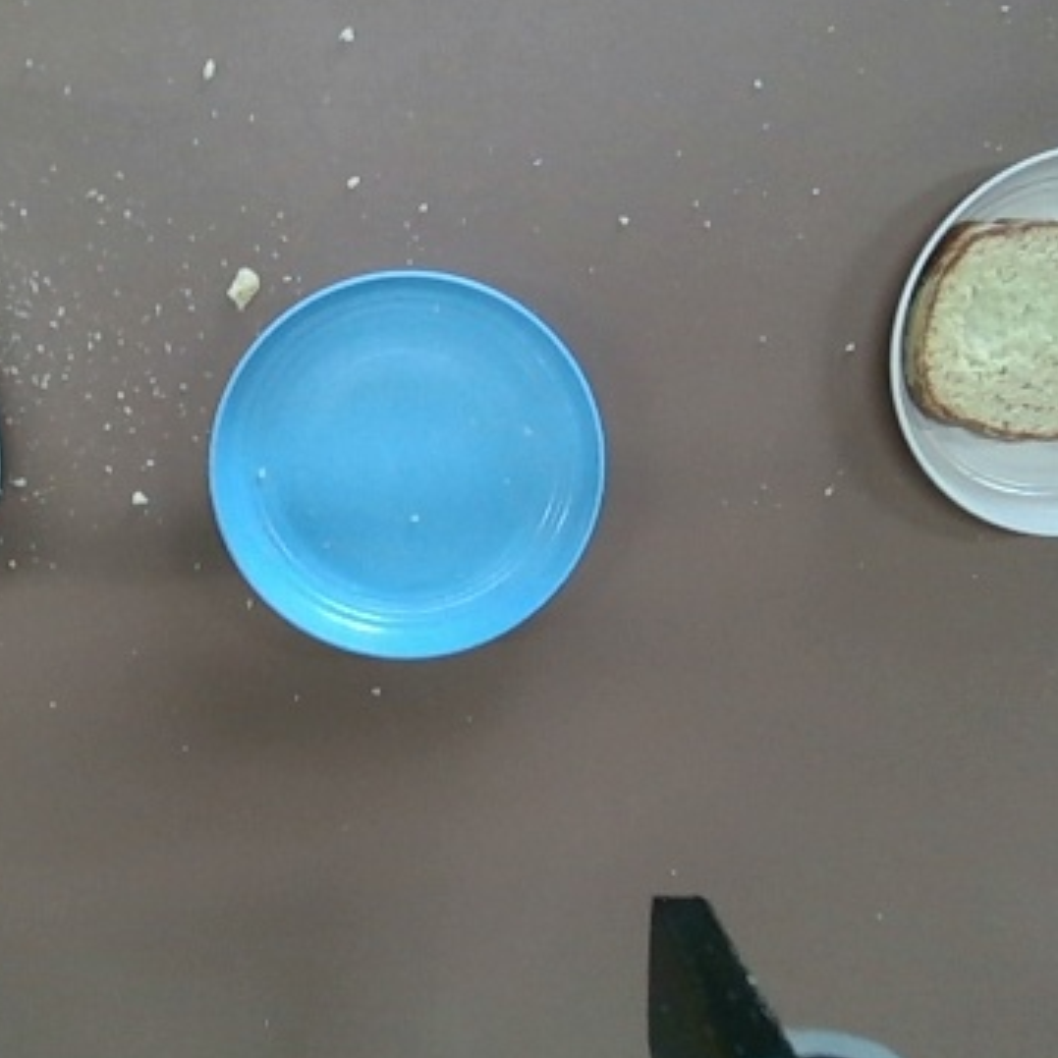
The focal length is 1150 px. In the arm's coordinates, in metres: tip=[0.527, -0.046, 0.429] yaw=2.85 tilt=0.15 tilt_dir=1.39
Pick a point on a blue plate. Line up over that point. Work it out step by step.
Blue plate: pixel (411, 431)
Where the gripper would land: (355, 411)
Error right in the picture ~ 0.027 m
Error up in the picture ~ -0.012 m
Picture right, in the arm's axes = (cos(yaw), sin(yaw)) = (cos(2.85), sin(2.85)) = (-0.958, 0.287)
Picture up, in the arm's axes = (-sin(yaw), cos(yaw)) = (-0.287, -0.958)
Move = error right * picture right + error up * picture up = 0.027 * (-0.958, 0.287) + (-0.012) * (-0.287, -0.958) = (-0.022, 0.019) m
Target = tip + move = (0.527, -0.046) + (-0.022, 0.019) = (0.505, -0.027) m
Distance to move = sqrt((-0.022)**2 + 0.019**2) = 0.029 m
Lined up before moving (within 0.02 m)? 0.029 >= 0.02, so no
